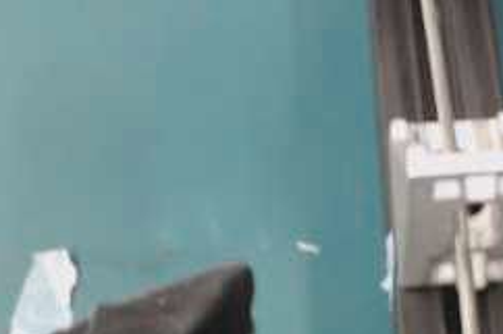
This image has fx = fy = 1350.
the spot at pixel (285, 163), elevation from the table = 0.0 centimeters
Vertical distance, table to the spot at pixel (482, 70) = 3.7 centimeters
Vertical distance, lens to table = 19.8 centimeters
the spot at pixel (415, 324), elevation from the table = 3.7 centimeters
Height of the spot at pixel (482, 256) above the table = 4.4 centimeters
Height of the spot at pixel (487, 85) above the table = 3.7 centimeters
